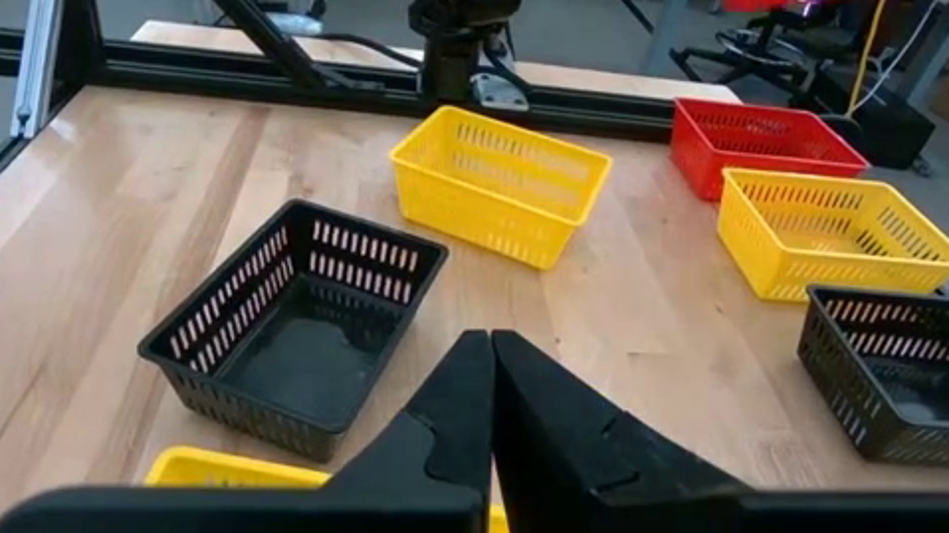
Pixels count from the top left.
Q1. What's the sideways direction that gets the gripper clear of the yellow basket located at 498,203?
A1. left

Q2. For a robot that picked up the black basket located at 270,349, which way would it carry it to reach the yellow basket located at 498,203, left or right in the frame?
A2. right

